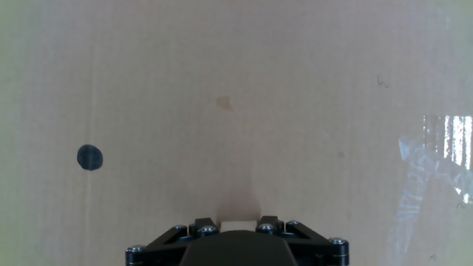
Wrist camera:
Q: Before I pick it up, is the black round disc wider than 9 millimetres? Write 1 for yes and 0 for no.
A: 1
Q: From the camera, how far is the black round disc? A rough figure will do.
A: 285 millimetres
